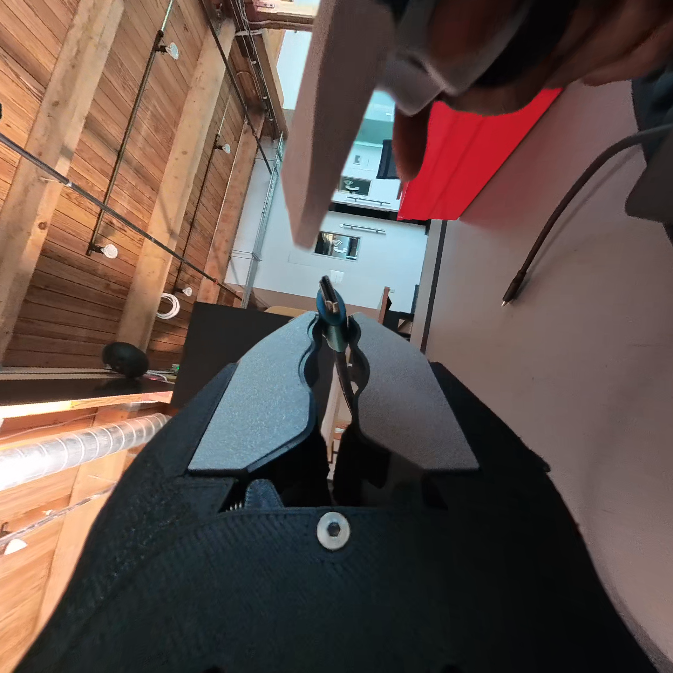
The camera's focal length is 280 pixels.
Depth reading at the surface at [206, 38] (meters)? 3.55 metres
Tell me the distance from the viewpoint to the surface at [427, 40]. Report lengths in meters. 0.06 metres
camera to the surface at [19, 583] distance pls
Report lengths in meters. 2.55 metres
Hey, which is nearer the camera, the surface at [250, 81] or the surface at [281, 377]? the surface at [281, 377]
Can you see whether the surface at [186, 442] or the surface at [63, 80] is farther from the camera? the surface at [63, 80]
